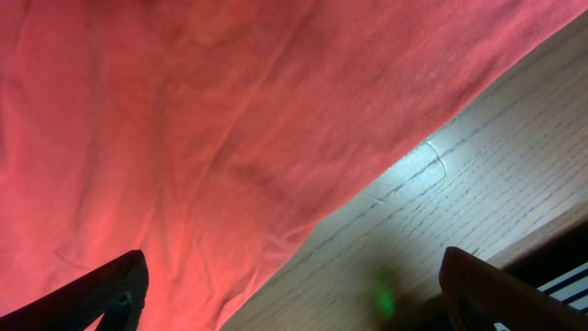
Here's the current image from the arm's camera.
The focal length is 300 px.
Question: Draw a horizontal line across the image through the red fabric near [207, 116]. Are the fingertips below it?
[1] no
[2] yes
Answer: 2

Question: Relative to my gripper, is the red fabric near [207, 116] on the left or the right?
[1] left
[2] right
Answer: 1

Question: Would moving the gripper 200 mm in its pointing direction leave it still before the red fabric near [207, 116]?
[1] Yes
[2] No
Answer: 2

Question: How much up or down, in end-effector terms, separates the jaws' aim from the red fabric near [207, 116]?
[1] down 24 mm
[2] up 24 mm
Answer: 2

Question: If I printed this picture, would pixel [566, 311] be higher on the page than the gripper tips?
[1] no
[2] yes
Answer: 1

